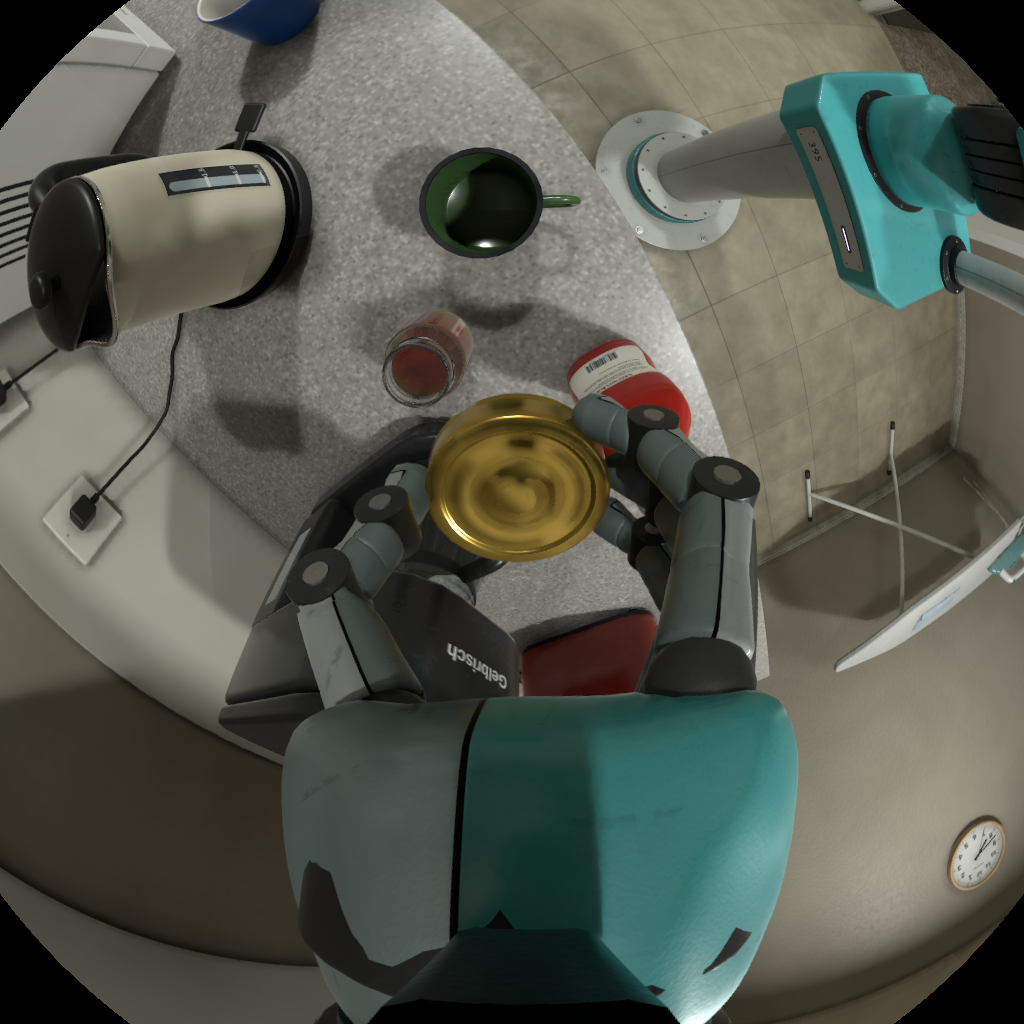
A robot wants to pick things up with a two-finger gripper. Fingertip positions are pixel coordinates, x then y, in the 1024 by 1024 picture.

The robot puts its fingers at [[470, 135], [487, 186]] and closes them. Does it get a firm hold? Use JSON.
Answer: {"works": true}

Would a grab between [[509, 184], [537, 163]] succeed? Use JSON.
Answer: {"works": true}

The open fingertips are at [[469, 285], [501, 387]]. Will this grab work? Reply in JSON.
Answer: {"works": false, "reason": "misses"}

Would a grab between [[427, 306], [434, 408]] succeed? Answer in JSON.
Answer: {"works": true}

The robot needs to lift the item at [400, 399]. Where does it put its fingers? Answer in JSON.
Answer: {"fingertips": [[379, 372], [473, 336]]}

